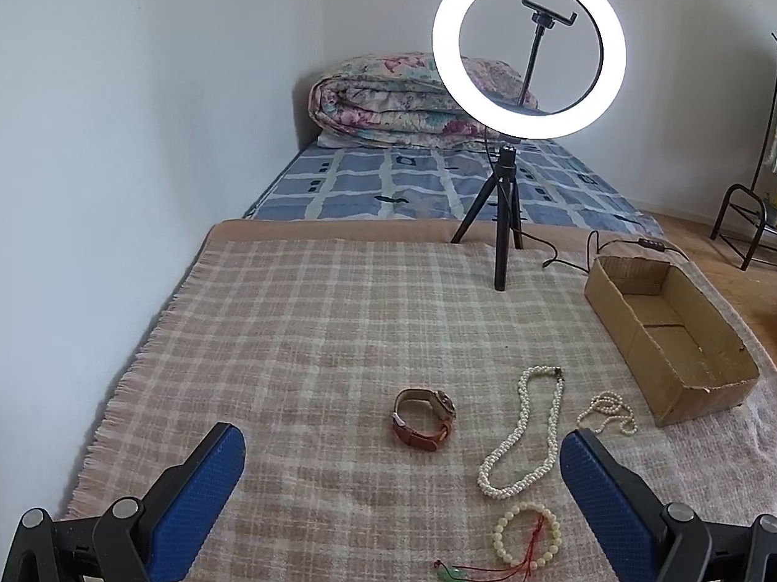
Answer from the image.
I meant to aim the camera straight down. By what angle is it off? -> 53 degrees
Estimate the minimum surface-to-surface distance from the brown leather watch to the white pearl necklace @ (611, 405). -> 5.4in
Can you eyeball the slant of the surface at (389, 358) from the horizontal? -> 0 degrees
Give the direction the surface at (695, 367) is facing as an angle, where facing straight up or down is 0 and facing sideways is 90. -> 8 degrees
